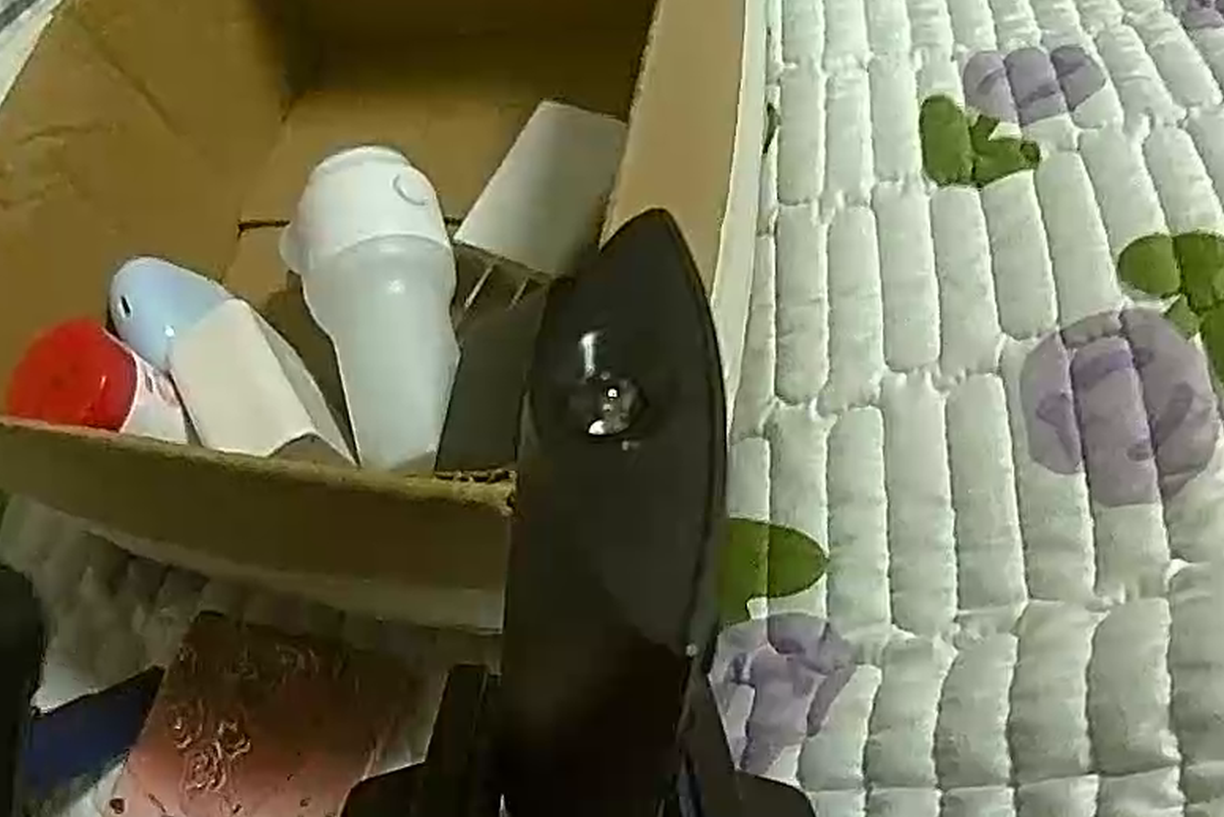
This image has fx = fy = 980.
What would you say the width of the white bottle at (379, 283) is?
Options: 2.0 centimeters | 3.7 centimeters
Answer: 3.7 centimeters
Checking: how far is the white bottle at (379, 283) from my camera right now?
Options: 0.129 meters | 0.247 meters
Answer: 0.247 meters
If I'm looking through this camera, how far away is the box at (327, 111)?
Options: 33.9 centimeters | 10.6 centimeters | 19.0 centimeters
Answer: 33.9 centimeters
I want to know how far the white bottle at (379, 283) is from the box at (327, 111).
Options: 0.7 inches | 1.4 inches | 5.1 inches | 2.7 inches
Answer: 5.1 inches
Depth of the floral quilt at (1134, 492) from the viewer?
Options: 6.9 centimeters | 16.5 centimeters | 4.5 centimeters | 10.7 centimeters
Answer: 16.5 centimeters
